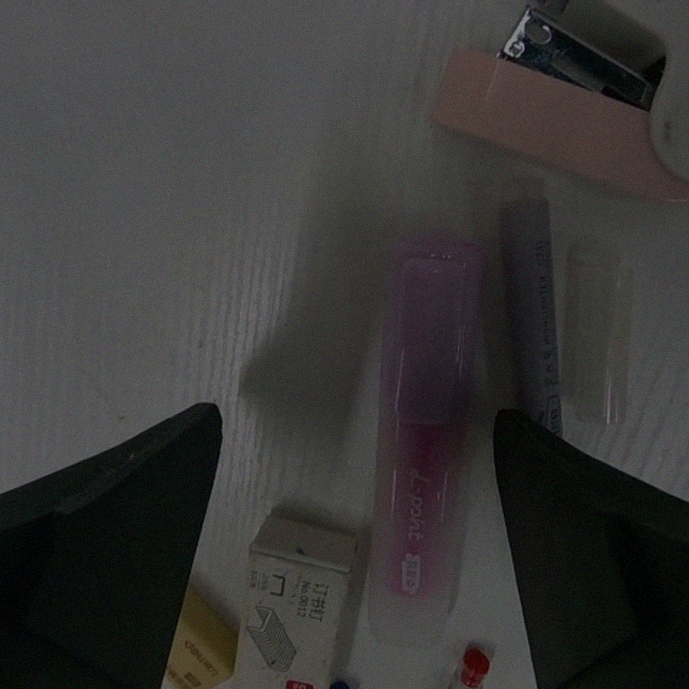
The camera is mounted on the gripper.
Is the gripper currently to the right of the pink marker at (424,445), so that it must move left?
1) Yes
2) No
2
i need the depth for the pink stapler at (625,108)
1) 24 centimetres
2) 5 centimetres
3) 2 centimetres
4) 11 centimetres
4
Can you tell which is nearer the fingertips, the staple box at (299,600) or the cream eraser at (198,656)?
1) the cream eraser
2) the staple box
2
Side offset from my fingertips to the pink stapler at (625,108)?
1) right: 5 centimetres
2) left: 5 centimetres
1
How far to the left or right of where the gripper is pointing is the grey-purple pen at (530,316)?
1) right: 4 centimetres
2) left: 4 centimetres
1
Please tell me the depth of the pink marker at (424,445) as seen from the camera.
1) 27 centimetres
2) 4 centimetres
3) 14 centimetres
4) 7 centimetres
3
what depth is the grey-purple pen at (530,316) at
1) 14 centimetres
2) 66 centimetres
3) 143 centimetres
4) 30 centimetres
1
